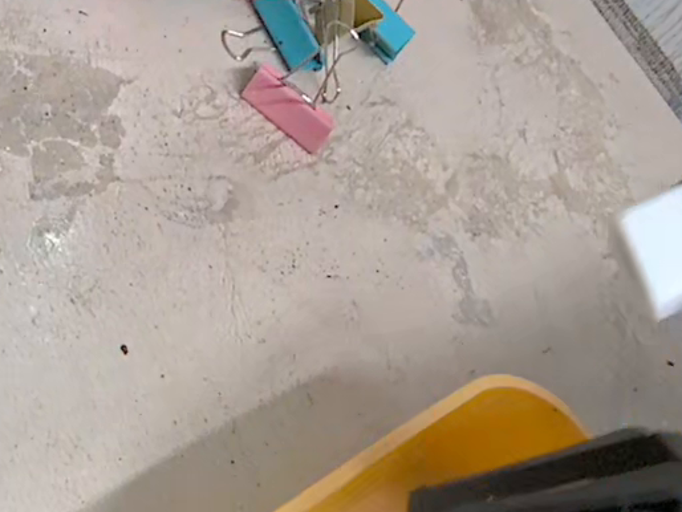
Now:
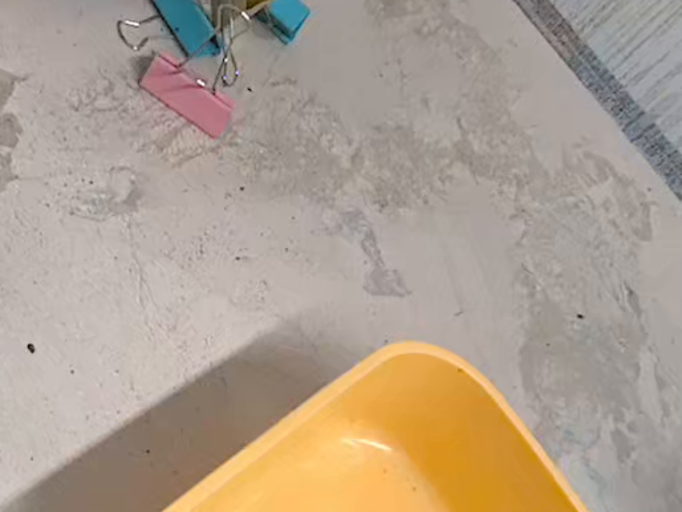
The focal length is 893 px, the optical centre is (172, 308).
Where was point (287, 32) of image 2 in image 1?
[389, 52]
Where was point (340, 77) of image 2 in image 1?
[438, 101]
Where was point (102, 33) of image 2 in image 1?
[207, 42]
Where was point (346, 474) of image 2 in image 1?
hidden
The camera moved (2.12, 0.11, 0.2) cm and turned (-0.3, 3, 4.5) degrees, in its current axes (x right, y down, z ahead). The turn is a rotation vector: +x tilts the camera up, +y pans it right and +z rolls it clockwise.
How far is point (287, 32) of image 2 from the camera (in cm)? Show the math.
In image 1: (389, 52)
Lens distortion: small, but non-square pixels can throw off triangulation
Estimated depth ≈ 55.0 cm
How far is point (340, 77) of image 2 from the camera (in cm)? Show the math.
In image 1: (438, 101)
Lens distortion: small, but non-square pixels can throw off triangulation
Estimated depth ≈ 56.8 cm
